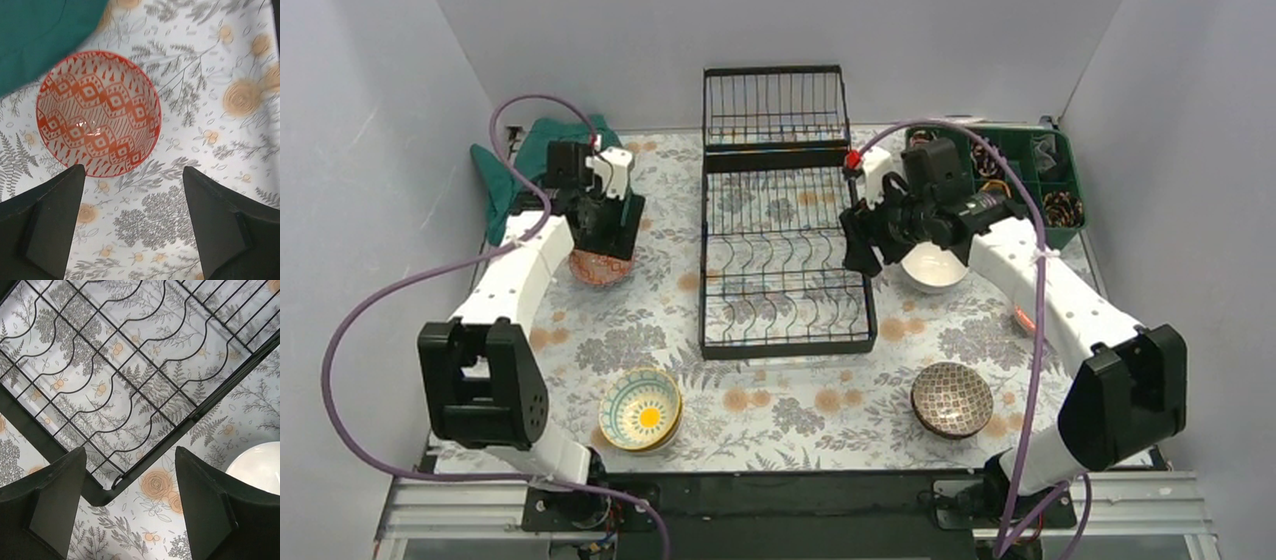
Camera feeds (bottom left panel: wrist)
- Is the gripper going to be short of the white bowl @ [278, 469] even after moving 30 mm in the direction it points? Write 1 for yes and 0 for no.
- 1
- L/R offset to the white bowl @ [278, 469] from the tips (mm)?
- I'd say 191 mm right.
